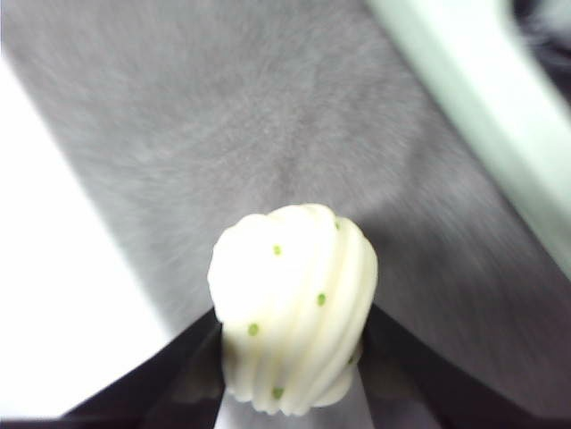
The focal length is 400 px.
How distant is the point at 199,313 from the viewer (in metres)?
0.176

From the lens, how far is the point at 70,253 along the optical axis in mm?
183

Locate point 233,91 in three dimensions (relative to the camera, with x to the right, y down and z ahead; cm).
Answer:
(-2.7, -5.6, 18.5)

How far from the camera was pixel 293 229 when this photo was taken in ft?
0.313

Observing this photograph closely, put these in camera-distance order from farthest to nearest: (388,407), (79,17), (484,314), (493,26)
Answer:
(79,17)
(484,314)
(493,26)
(388,407)

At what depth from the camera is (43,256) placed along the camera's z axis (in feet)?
0.603

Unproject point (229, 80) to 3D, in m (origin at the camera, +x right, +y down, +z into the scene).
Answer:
(-0.029, -0.061, 0.186)

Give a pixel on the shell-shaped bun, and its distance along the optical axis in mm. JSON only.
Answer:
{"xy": [293, 305], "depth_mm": 89}

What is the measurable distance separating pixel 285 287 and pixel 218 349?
26 millimetres

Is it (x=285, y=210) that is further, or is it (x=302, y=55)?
(x=302, y=55)

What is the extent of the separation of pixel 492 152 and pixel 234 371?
0.354 ft

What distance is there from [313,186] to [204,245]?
0.055 m

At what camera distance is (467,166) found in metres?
0.174

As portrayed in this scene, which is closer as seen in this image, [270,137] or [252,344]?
[252,344]

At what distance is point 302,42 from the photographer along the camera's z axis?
185 millimetres

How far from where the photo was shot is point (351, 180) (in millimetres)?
177

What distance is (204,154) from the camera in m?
0.183

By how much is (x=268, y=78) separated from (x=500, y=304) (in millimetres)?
141
